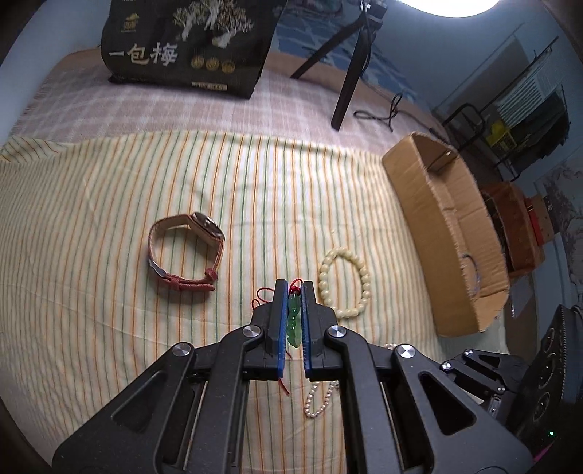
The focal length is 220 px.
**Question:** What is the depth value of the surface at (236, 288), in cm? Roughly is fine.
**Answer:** 16 cm

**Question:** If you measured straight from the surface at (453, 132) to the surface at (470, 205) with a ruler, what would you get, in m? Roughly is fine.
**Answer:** 1.90 m

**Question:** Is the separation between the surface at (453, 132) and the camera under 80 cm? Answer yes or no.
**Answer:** no

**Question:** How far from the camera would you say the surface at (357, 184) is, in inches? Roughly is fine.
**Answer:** 10 in

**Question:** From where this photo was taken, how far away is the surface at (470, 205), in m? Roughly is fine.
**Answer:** 0.29 m

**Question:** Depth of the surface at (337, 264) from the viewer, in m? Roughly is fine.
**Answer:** 0.20 m

